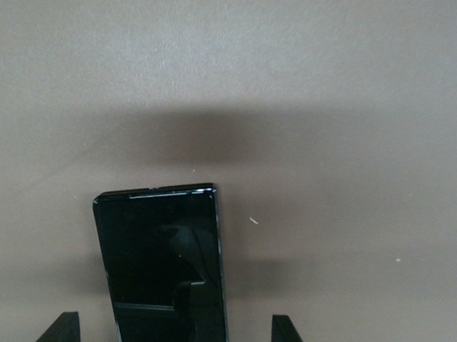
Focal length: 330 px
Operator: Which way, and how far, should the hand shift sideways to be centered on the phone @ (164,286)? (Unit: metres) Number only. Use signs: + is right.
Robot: -0.010
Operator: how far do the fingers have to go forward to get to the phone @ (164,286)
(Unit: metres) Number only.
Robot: 0.036
